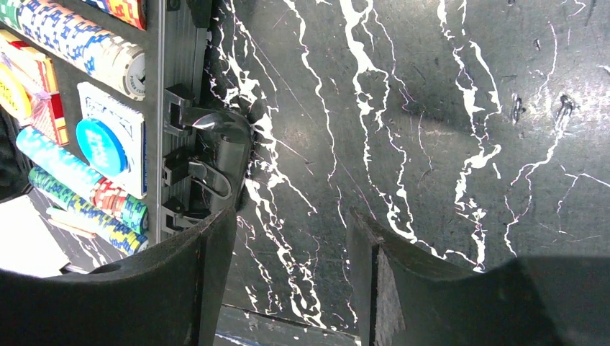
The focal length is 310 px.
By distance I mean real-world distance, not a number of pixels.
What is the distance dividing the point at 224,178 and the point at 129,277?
212 mm

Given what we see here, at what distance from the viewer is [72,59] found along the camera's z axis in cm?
22.4

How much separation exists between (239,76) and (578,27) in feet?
0.689

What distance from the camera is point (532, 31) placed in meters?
0.157

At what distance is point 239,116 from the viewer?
9.73 inches

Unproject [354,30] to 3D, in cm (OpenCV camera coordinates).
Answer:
(3.1, -9.1, 19.5)

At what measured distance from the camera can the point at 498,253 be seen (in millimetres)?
219

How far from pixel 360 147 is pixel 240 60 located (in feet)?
0.378

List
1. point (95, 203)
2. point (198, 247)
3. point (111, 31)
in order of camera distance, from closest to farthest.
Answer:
point (198, 247) → point (111, 31) → point (95, 203)

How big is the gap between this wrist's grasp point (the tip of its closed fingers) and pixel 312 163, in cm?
11.2

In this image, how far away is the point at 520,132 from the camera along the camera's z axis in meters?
0.180

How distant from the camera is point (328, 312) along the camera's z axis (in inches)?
13.26

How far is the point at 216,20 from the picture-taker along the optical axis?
0.236 meters

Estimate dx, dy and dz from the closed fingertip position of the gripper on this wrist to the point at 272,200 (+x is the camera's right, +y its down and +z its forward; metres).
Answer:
(-0.023, 0.006, 0.148)

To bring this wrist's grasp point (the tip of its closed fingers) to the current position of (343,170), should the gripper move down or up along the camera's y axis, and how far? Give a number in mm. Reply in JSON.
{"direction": "up", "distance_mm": 22}

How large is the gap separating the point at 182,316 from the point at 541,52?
201mm

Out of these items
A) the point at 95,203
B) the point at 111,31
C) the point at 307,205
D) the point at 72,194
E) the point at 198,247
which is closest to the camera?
the point at 198,247

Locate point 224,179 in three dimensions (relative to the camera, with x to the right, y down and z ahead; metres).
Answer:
(-0.070, 0.003, 0.272)

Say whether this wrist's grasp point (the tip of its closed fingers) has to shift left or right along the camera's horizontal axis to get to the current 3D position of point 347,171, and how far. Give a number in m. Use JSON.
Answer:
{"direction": "right", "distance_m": 0.040}

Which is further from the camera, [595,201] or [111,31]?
[111,31]

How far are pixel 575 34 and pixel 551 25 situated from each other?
0.011m

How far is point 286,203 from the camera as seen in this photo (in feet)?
0.953

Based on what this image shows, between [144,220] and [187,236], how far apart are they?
240mm

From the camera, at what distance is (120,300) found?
0.056 meters

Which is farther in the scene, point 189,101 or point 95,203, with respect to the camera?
point 95,203

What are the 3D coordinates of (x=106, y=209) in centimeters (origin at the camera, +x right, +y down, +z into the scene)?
(-20.0, 3.3, 31.1)

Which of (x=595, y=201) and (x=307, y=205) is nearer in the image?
(x=595, y=201)
